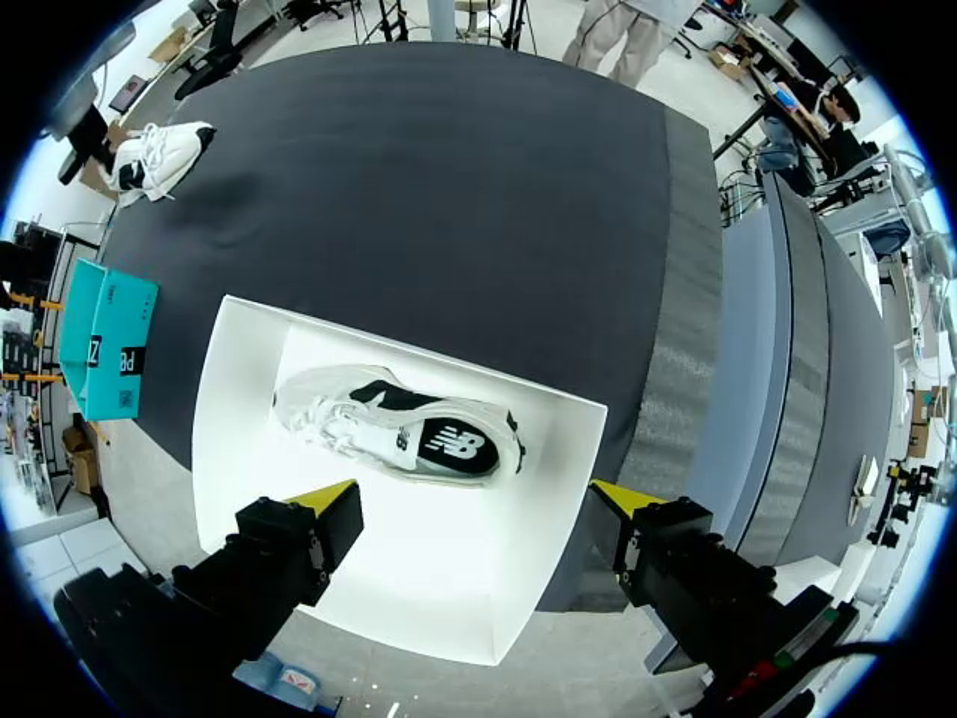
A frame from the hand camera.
Sorting by position in the frame with the lowest in the image listed first, which of the shoe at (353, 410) or the white shoebox comes first? Format: JSON
=> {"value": "the white shoebox"}
If you convert top-origin pixel y to y-up coordinates using y' = height - y, which has the larger y', the white shoebox or the shoe? Format: JSON
=> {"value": "the shoe"}
